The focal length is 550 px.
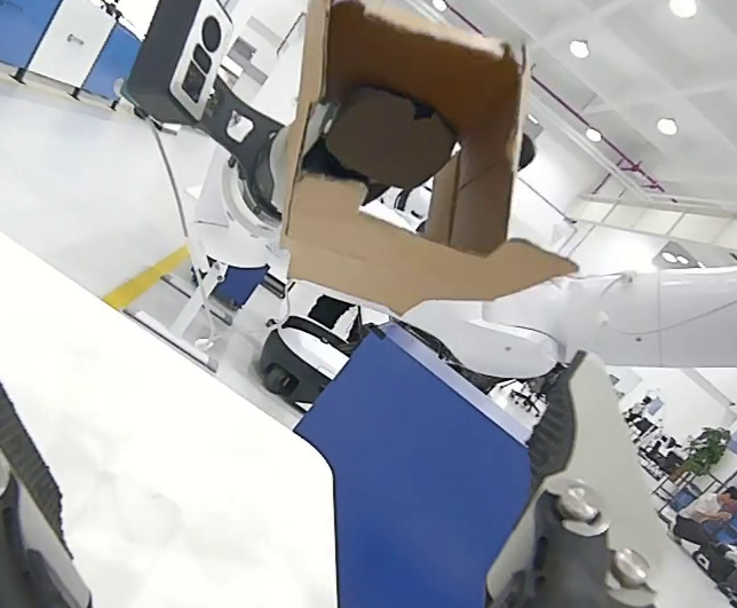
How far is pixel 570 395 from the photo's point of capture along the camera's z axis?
0.367 ft

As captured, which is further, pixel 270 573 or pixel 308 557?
pixel 308 557

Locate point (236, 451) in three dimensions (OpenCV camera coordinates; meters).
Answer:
(-0.150, 0.169, 0.608)

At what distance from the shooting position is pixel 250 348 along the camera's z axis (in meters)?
3.097

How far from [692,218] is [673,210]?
0.768 ft

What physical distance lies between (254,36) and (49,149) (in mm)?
3797

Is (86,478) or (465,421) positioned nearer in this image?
(86,478)

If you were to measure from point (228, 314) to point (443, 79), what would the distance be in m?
3.199

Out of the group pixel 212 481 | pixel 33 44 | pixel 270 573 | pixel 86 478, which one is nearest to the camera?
pixel 86 478

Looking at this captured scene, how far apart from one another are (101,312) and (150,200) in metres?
3.979

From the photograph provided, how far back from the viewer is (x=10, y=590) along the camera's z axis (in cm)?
6.0

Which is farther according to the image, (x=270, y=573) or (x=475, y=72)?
(x=270, y=573)

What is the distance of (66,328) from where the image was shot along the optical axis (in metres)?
0.579

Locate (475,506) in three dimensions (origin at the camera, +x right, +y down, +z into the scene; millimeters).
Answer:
(221, 420, 1156)

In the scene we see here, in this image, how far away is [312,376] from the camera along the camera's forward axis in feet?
8.757

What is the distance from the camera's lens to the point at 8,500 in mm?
69

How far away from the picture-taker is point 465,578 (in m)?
1.166

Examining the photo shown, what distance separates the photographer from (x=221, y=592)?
0.413m

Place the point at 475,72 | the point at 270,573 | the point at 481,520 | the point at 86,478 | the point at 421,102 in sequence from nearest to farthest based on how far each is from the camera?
the point at 475,72 < the point at 421,102 < the point at 86,478 < the point at 270,573 < the point at 481,520

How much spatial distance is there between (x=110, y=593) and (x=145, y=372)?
1.034ft

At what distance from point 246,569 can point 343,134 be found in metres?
0.379

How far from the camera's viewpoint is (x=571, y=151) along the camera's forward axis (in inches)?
293.16

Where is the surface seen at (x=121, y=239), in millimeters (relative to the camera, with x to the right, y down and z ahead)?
(-1470, -391, 3130)
